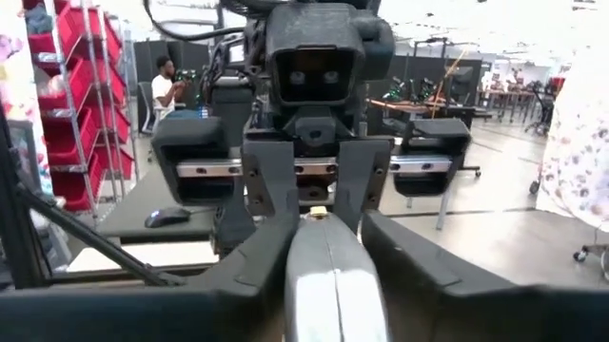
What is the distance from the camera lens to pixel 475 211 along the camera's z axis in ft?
9.001

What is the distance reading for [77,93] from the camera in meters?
1.997

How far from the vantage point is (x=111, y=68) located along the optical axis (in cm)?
242.6

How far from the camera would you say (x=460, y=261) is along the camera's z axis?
0.226 ft

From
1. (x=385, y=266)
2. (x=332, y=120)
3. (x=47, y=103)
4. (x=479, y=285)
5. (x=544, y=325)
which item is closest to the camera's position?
(x=544, y=325)

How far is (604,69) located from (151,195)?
2.929 m

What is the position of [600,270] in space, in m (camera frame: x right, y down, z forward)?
(1.955, 0.636, 2.009)

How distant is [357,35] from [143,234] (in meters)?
0.809

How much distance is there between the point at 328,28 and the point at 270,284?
137 millimetres

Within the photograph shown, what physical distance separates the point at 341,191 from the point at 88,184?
2.260 metres

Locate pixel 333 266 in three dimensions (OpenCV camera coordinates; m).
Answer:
(0.009, 0.025, 0.083)

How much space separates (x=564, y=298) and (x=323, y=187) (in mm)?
166

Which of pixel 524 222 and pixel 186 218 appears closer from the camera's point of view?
pixel 186 218

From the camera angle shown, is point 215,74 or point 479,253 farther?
point 479,253

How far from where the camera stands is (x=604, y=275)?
1.948m

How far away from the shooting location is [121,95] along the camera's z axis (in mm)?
2594

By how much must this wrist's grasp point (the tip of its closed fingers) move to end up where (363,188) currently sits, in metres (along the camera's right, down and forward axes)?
(0.025, -0.010, 0.064)

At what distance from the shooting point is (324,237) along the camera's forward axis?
9.4 cm

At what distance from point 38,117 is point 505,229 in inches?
131.52

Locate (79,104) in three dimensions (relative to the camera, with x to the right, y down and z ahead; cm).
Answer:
(-143.7, -44.7, 200.2)

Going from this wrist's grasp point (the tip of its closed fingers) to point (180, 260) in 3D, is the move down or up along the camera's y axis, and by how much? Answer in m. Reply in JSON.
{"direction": "down", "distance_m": 0.177}

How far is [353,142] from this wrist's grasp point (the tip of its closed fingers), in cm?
7.6

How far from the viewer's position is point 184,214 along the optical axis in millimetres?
882

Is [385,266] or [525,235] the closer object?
[385,266]

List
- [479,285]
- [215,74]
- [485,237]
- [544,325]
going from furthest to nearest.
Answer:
[485,237] > [215,74] > [479,285] > [544,325]

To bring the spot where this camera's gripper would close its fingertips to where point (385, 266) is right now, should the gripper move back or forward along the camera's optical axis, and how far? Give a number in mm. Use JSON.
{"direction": "back", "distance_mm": 23}

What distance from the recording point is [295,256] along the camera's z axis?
85 millimetres
